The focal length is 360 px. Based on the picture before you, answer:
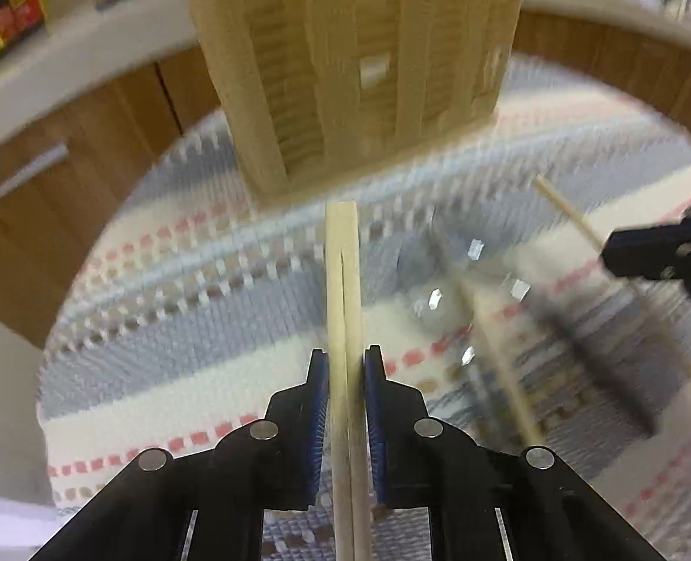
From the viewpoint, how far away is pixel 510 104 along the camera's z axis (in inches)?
9.72

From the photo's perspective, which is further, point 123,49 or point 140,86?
point 140,86

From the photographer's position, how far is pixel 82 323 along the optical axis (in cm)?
17.3

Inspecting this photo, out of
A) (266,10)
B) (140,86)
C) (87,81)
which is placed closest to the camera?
(266,10)

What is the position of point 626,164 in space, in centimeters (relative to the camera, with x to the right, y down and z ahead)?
(22.3, -9.0, 21.2)

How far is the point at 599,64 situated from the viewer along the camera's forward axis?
0.397 metres

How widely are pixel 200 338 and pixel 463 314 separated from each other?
127mm

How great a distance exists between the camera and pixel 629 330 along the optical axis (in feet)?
0.495

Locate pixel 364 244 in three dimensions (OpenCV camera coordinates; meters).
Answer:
(0.010, -0.019, 0.187)

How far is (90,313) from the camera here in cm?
17.6

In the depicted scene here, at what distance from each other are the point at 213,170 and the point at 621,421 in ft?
0.927

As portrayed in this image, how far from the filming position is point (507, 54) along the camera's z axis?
0.185 meters

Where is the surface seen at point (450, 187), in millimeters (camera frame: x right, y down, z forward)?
(62, -55, 204)

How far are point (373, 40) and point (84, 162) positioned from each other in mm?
291

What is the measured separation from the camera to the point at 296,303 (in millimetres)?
173

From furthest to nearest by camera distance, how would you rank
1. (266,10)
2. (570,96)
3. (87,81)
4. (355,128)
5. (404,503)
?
(570,96) > (87,81) > (355,128) > (266,10) > (404,503)

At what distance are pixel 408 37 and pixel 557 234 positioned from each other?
0.136m

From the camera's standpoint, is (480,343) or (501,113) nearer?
(480,343)

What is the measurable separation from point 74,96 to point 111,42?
59mm

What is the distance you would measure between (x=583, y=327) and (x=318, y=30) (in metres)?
0.187

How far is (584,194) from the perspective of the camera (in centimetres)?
19.8

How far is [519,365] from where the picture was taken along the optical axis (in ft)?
0.491
